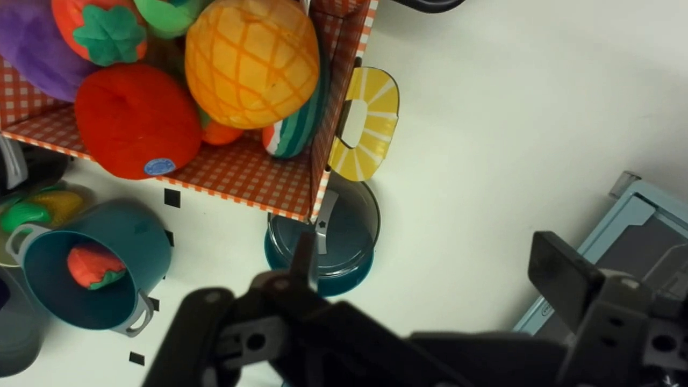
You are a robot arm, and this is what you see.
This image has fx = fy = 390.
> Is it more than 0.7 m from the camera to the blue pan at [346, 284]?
No
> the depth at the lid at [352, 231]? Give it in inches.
About 15.6 in
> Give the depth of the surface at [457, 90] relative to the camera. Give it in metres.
About 0.359 m
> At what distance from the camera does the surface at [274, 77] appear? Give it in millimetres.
About 239 mm
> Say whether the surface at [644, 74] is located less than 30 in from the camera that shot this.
Yes
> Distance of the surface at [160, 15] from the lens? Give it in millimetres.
About 243 mm
